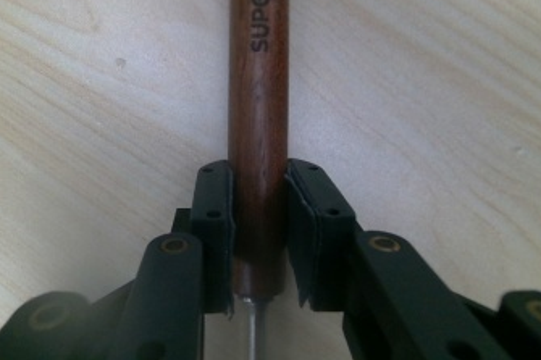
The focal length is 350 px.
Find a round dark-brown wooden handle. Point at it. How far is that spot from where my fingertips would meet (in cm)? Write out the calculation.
Where the fingertips would meet: at (253, 188), depth ≈ 11.2 cm
Round dark-brown wooden handle: at (257, 78), depth ≈ 8.5 cm
Forward = object depth - fingertip depth = 8.5 - 11.2 = -2.7 cm
Right of the fingertips ≈ -0.1 cm
Down from the fingertips ≈ -2.8 cm
Total distance = √(forward² + right² + down²) = √((-2.7)² + (-0.1)² + (-2.8)²) = 3.9 cm
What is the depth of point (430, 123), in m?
0.11
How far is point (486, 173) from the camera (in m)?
0.11
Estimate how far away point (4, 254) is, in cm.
11.5
